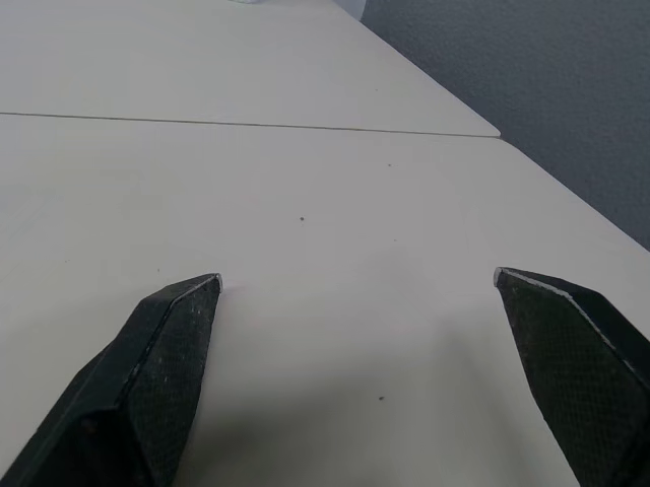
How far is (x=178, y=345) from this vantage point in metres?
0.074

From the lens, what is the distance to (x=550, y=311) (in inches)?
3.08

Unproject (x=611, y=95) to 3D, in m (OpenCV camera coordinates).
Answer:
(0.285, -0.151, 0.389)

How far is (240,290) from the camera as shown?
0.125 m

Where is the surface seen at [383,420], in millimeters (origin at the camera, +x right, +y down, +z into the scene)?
(15, 46, 104)

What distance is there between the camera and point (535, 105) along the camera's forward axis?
465 mm

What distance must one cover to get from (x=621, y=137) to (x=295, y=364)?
43.2 centimetres

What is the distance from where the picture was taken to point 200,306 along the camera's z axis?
9.0cm

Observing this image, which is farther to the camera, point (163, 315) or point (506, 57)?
point (506, 57)

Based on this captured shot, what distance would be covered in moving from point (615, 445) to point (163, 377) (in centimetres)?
7.4

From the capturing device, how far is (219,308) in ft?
0.382

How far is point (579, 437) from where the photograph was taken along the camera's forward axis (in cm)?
6.9

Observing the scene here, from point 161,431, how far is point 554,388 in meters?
0.074

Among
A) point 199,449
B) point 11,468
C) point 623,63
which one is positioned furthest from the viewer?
point 623,63

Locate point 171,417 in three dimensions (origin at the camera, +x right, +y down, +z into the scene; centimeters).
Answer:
(-2.8, 3.1, 7.1)

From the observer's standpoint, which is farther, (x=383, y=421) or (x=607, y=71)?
(x=607, y=71)

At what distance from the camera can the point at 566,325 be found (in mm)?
73

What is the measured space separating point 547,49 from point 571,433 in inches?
19.81

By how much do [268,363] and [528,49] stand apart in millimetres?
521

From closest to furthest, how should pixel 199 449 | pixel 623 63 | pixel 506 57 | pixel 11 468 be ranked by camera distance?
pixel 11 468 < pixel 199 449 < pixel 623 63 < pixel 506 57

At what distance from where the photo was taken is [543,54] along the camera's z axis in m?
0.453

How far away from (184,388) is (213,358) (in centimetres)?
2.6

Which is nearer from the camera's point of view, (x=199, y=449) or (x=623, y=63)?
(x=199, y=449)
